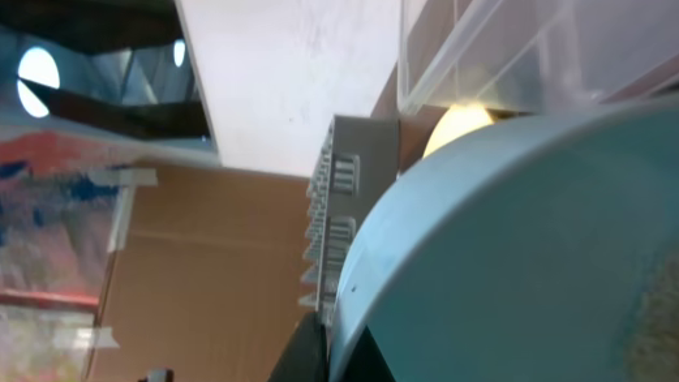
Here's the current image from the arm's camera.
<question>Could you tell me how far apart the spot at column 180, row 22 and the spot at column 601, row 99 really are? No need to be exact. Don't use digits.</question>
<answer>twenty-six inches</answer>
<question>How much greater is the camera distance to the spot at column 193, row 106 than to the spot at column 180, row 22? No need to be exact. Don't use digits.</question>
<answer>thirteen inches</answer>
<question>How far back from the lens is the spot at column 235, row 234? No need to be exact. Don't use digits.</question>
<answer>forty-five inches</answer>
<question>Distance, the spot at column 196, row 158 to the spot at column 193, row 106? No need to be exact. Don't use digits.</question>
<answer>eight inches</answer>
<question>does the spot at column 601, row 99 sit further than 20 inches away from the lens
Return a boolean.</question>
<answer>false</answer>
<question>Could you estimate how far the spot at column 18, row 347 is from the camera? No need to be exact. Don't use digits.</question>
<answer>forty inches</answer>
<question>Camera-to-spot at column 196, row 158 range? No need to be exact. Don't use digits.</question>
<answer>forty-six inches</answer>
